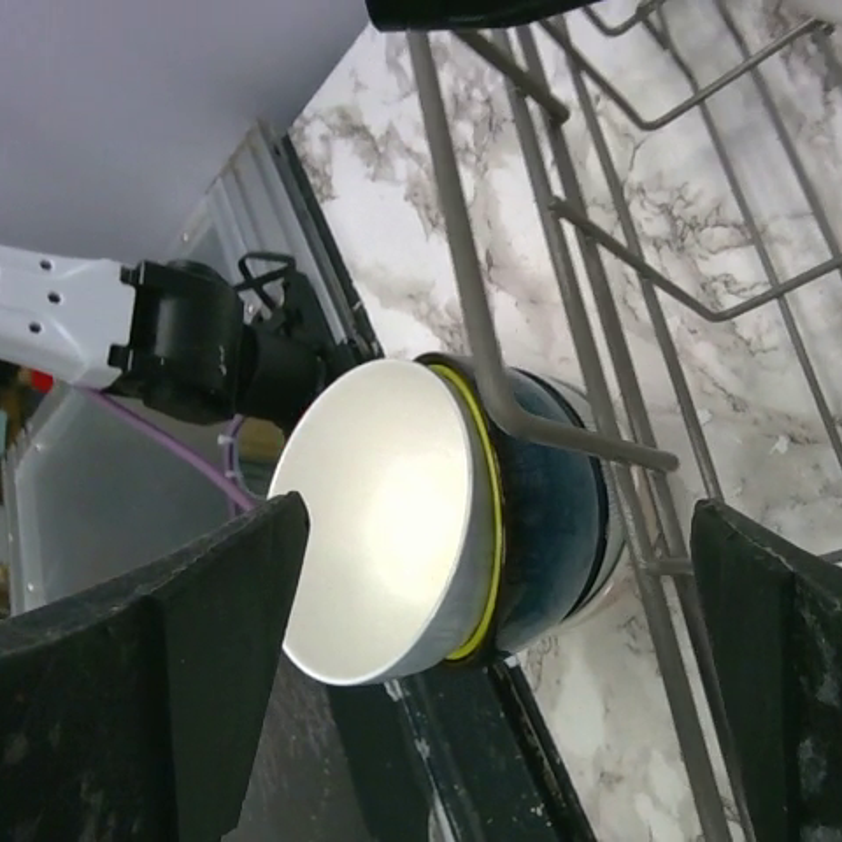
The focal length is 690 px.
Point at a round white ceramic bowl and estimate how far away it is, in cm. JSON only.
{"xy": [385, 463], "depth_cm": 28.6}
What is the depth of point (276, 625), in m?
0.132
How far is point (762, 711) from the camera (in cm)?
10.5
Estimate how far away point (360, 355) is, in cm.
48.6
